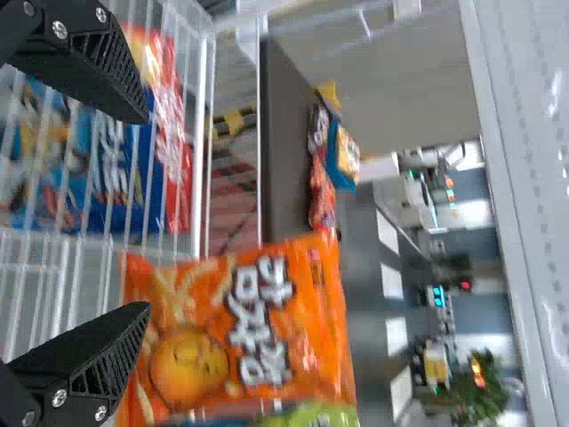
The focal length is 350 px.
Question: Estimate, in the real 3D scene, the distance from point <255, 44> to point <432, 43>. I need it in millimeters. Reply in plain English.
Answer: Straight line: 760mm.

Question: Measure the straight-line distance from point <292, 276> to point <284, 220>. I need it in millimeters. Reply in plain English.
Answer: It's about 743mm.

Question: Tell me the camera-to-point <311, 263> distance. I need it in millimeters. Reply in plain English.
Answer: The depth is 353mm.

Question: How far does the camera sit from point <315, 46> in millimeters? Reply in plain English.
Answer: Its depth is about 1724mm.

